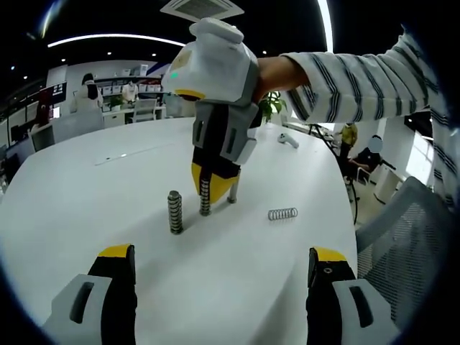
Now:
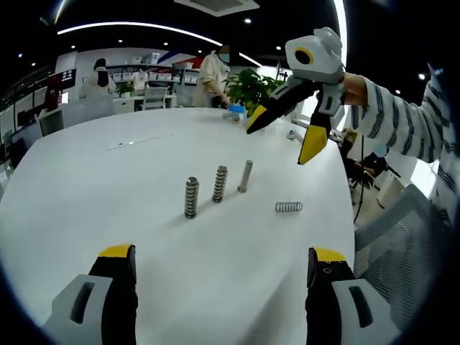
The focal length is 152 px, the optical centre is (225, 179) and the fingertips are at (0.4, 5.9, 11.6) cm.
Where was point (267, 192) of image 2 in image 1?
[259, 201]
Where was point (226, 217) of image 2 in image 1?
[216, 230]
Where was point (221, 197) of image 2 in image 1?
[209, 210]
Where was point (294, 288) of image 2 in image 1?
[297, 291]
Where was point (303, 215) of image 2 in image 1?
[299, 220]
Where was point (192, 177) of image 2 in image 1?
[173, 191]
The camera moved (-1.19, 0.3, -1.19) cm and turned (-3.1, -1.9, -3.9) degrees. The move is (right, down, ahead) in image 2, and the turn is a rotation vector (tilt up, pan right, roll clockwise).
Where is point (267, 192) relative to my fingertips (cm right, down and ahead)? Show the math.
Match in image 1: (259, 201)
Lens distortion: small
With the camera's turn undone = (259, 201) rotated by (3.1, 1.9, 3.9) degrees = (263, 195)
Parallax in x = 263 − 267 = -4 px, too small to triangulate
Estimated depth ≈ 28.0 cm
Right of the camera ≈ 7.9 cm
Down from the camera ≈ 2.6 cm
Offset = (right, down, depth) − fingertips = (7.9, 2.6, 28.0) − (0.4, 5.9, 11.6) = (7.5, -3.3, 16.4) cm
Would closing now pinch that exact spot? no
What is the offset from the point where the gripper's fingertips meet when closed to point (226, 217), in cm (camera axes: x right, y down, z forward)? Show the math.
Match in image 1: (216, 230)
Lens distortion: small
With the camera's turn undone = (216, 230) rotated by (3.1, 1.9, 3.9) degrees = (218, 220)
Parallax in x = 218 − 226 = -8 px, too small to triangulate
Estimated depth ≈ 21.0 cm
Right of the camera ≈ 0.1 cm
Down from the camera ≈ 5.4 cm
Offset = (right, down, depth) − fingertips = (0.1, 5.4, 21.0) − (0.4, 5.9, 11.6) = (-0.3, -0.5, 9.4) cm
Would closing now pinch that exact spot? no
